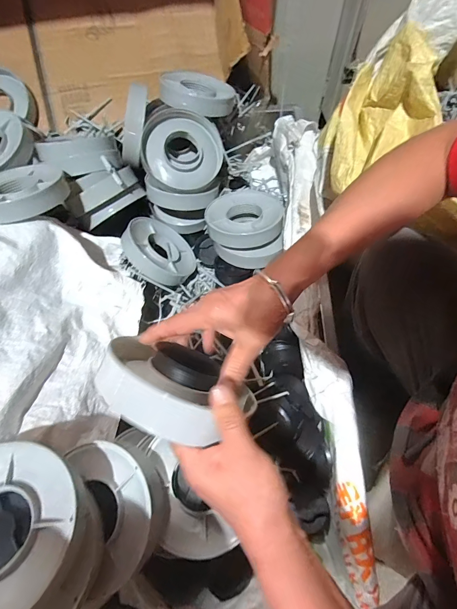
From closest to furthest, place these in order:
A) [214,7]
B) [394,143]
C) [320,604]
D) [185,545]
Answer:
1. [320,604]
2. [185,545]
3. [394,143]
4. [214,7]

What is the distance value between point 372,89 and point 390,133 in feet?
0.339

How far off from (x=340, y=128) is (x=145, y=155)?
35.7cm

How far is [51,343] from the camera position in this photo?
1.543 ft

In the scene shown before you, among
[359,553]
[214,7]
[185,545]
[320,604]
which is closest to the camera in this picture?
[320,604]

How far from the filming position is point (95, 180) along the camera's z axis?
609 mm

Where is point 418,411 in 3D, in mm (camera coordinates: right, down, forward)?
(231, 130, 389)

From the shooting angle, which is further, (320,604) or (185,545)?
(185,545)

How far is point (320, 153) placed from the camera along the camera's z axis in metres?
0.693

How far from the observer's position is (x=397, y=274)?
14.64 inches

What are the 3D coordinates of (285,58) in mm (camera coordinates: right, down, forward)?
(140, -604, 785)

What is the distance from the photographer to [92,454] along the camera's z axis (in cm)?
39.2

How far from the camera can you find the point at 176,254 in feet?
2.240

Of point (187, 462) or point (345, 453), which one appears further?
point (345, 453)

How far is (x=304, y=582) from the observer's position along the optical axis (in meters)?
0.217

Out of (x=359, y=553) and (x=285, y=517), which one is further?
(x=359, y=553)

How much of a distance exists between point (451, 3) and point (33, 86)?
0.817 m

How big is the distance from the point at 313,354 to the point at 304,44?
734mm

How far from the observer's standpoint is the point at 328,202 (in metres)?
0.675

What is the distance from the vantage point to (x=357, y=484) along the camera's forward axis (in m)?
0.446

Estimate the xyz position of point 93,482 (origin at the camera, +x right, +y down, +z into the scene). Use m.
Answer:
(-0.163, 0.213, 0.384)

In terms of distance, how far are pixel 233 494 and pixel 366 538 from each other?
0.313 metres

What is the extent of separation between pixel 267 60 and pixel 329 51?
0.192 meters
